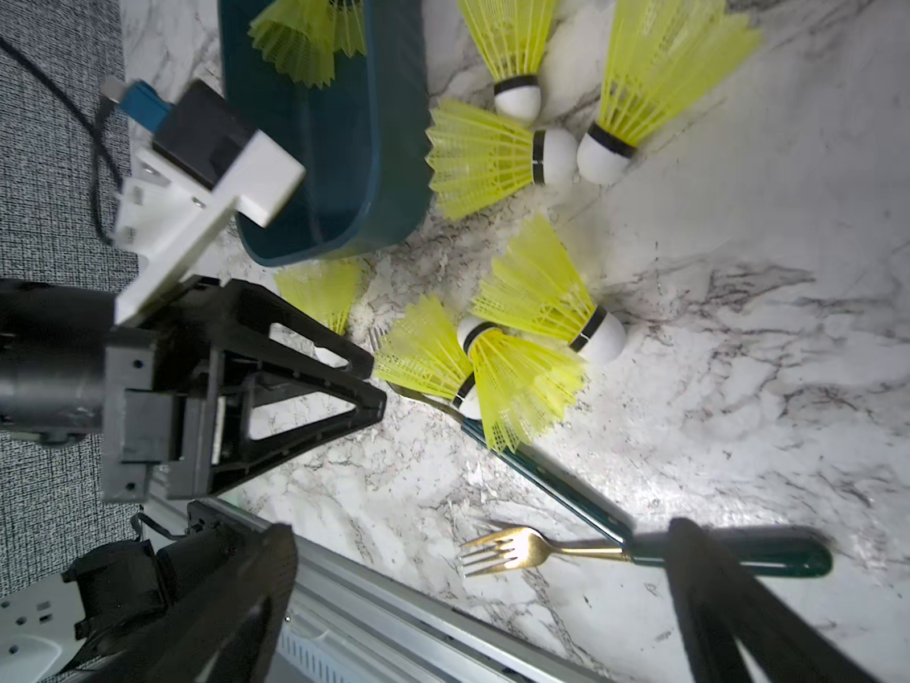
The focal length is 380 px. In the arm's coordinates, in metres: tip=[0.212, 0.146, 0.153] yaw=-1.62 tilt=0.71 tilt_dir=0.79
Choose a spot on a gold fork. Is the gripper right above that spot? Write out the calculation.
Gold fork: pixel (513, 550)
Going straight down, the gripper lands at: (616, 425)
Gap right in the image ≈ -0.065 m
Gap up in the image ≈ -0.087 m
Image right, in the arm's axes = (cos(yaw), sin(yaw)) = (cos(-1.62), sin(-1.62)) = (-0.049, -0.999)
Image up, in the arm's axes = (-sin(yaw), cos(yaw)) = (0.999, -0.049)
Move = gap right · image right + gap up · image up = -0.065 · (-0.049, -0.999) + (-0.087) · (0.999, -0.049) = (-0.084, 0.069) m
New position = tip + move = (0.212, 0.146) + (-0.084, 0.069) = (0.128, 0.215) m
Length of the move = √((-0.084)² + 0.069²) = 0.109 m
Lined up (within 0.02 m)? 0.109 ≥ 0.02, so no
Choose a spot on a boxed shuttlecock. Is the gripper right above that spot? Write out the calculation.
Boxed shuttlecock: pixel (306, 41)
Going straight down, the gripper lands at: (616, 425)
Gap right in the image ≈ -0.228 m
Gap up in the image ≈ 0.258 m
Image right, in the arm's axes = (cos(yaw), sin(yaw)) = (cos(-1.62), sin(-1.62)) = (-0.049, -0.999)
Image up, in the arm's axes = (-sin(yaw), cos(yaw)) = (0.999, -0.049)
Move = gap right · image right + gap up · image up = -0.228 · (-0.049, -0.999) + 0.258 · (0.999, -0.049) = (0.269, 0.215) m
New position = tip + move = (0.212, 0.146) + (0.269, 0.215) = (0.481, 0.361) m
Length of the move = √(0.269² + 0.215²) = 0.344 m
Lined up (within 0.02 m)? 0.344 ≥ 0.02, so no
